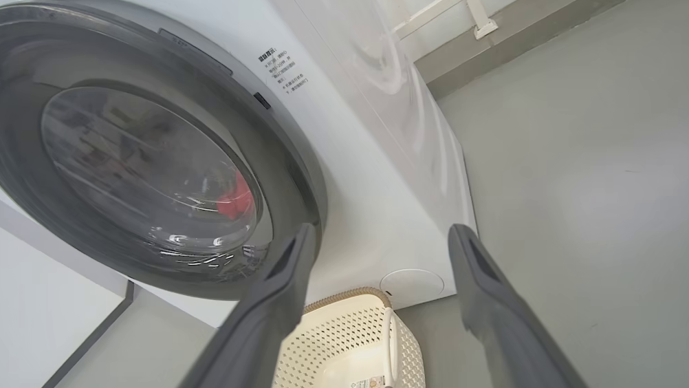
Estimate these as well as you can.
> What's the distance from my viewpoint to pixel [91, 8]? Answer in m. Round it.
Pixel [91, 8] sits about 0.32 meters away.
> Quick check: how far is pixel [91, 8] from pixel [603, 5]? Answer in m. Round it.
The distance is about 1.23 meters.
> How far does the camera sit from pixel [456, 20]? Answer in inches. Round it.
49 inches.
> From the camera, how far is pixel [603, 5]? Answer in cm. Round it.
Roughly 93 centimeters.
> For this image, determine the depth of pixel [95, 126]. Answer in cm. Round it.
Estimated at 48 centimeters.
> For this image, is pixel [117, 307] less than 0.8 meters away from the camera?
Nope
